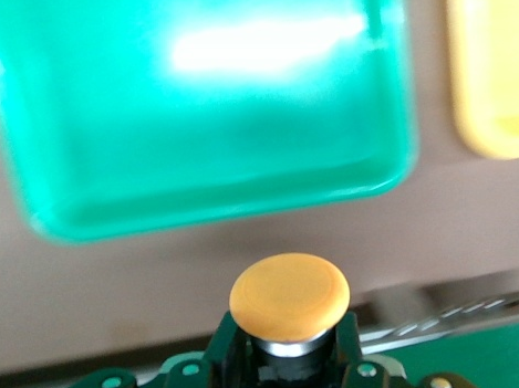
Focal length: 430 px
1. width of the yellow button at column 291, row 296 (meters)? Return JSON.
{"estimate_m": 0.039}
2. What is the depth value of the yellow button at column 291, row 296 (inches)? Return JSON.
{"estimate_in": 5.5}
